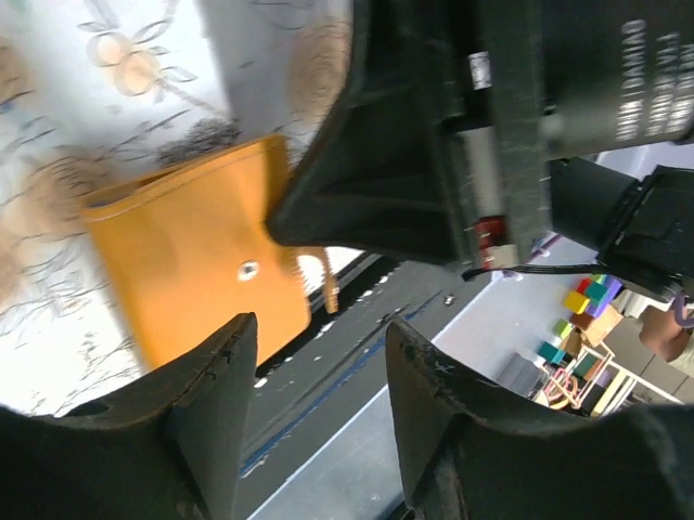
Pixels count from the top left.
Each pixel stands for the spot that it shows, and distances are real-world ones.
How far does the point at [445, 257] sit from the point at [108, 37]?
11.8cm

how much deeper in the frame is the point at [108, 37] than the point at [539, 484]
7.6cm

Distance of the point at [395, 482] from the lens?
55.6cm

the depth at the point at [221, 491]?
9.8cm

